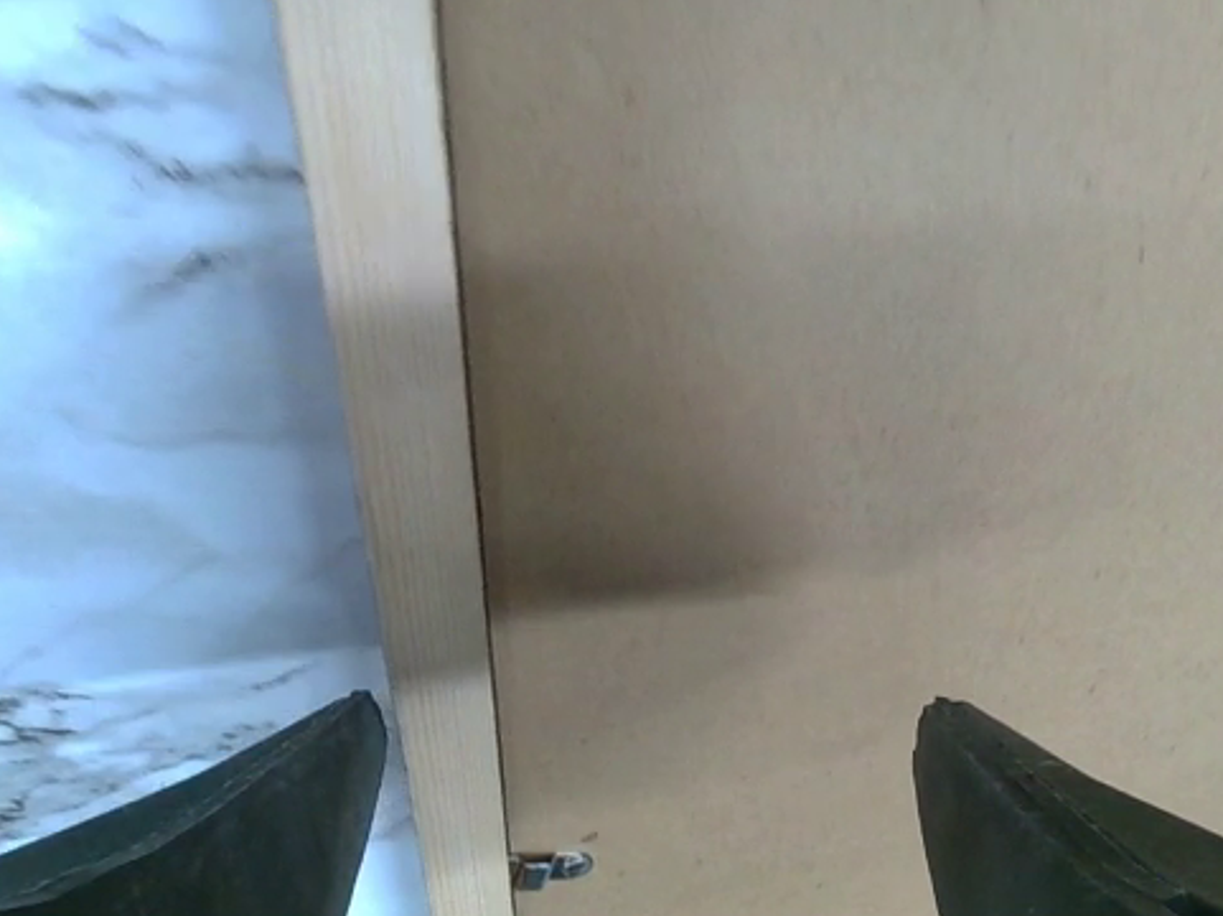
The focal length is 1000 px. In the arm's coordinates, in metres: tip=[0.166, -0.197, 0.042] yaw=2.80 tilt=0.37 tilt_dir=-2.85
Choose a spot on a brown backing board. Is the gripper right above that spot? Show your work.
Brown backing board: pixel (1013, 347)
Going straight down, the gripper lands at: (605, 606)
Offset right in the image ≈ 0.071 m
Offset up in the image ≈ 0.039 m
Image right, in the arm's axes = (cos(yaw), sin(yaw)) = (cos(2.80), sin(2.80)) = (-0.942, 0.335)
Image up, in the arm's axes = (-sin(yaw), cos(yaw)) = (-0.335, -0.942)
Move = offset right × image right + offset up × image up = 0.071 × (-0.942, 0.335) + 0.039 × (-0.335, -0.942) = (-0.080, -0.013) m
Target = tip + move = (0.166, -0.197) + (-0.080, -0.013) = (0.086, -0.210) m
Distance to move = √((-0.080)² + (-0.013)²) = 0.081 m
Lined up (within 0.02 m)? 0.081 ≥ 0.02, so no
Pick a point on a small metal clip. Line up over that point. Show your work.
Small metal clip: pixel (568, 866)
Going straight down, the gripper lands at: (605, 606)
Offset right in the image ≈ -0.012 m
Offset up in the image ≈ -0.067 m
Image right, in the arm's axes = (cos(yaw), sin(yaw)) = (cos(2.80), sin(2.80)) = (-0.942, 0.335)
Image up, in the arm's axes = (-sin(yaw), cos(yaw)) = (-0.335, -0.942)
Move = offset right × image right + offset up × image up = -0.012 × (-0.942, 0.335) + (-0.067) × (-0.335, -0.942) = (0.034, 0.059) m
Target = tip + move = (0.166, -0.197) + (0.034, 0.059) = (0.200, -0.138) m
Distance to move = √(0.034² + 0.059²) = 0.068 m
Already lined up (within 0.02 m)? 0.068 ≥ 0.02, so no
